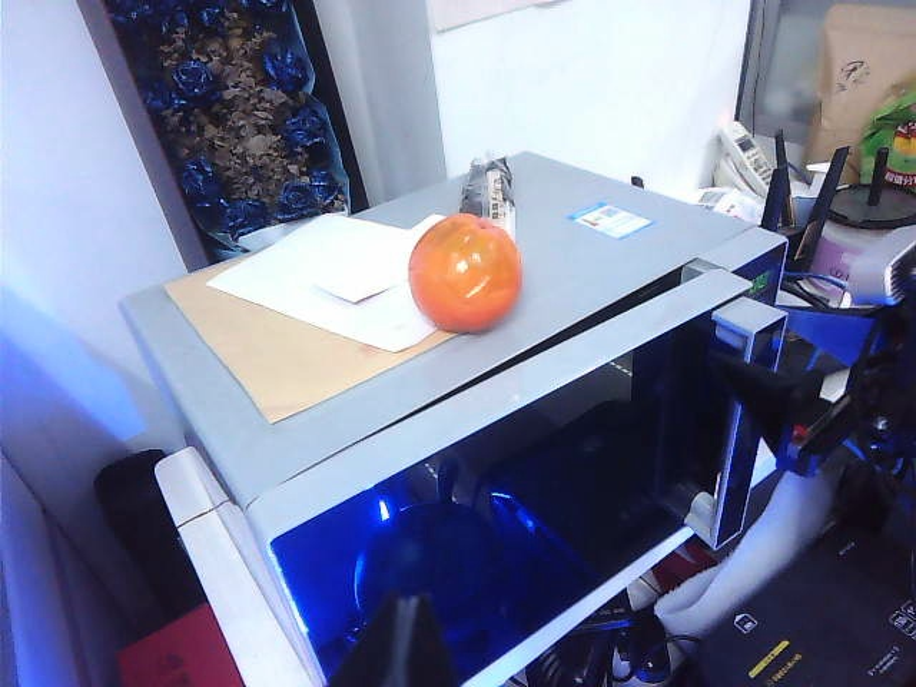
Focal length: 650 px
the orange seen at 464,271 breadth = 77mm
lens-to-orange seen at 464,271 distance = 405mm
